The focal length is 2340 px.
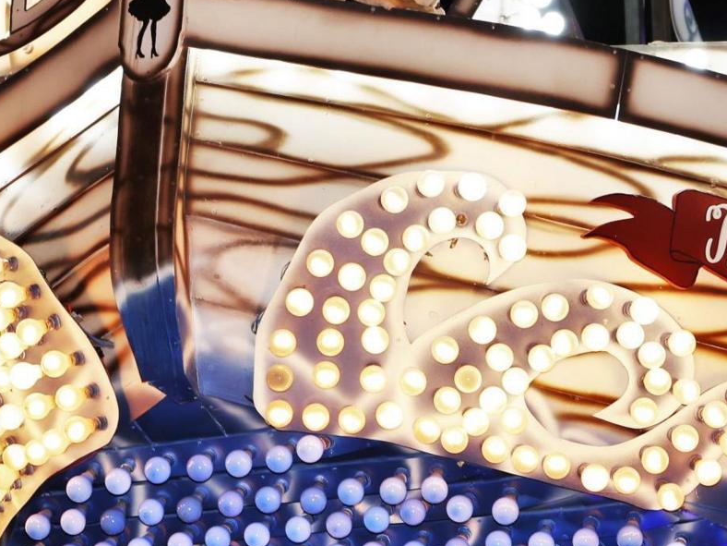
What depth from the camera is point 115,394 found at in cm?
706

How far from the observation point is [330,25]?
6529mm

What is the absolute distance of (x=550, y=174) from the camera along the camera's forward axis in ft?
22.0

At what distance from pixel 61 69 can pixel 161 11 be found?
0.50m

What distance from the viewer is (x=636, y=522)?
7.06m

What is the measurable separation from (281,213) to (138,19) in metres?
0.67

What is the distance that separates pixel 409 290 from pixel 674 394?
813 millimetres

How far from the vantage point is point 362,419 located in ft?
21.7

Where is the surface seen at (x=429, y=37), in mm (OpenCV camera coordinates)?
(185, -660, 6548)

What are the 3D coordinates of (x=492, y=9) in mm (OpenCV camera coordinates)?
(582, -1190, 10553)

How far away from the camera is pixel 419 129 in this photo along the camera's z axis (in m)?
6.65

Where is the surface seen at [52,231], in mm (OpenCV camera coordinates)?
(-944, -127, 7163)

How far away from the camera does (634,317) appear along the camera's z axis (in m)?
6.62

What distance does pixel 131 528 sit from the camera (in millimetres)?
7708

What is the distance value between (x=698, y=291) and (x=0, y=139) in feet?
7.12

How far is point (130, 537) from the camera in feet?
25.3

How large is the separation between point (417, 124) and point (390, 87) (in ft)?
0.45

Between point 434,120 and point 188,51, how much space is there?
0.72m
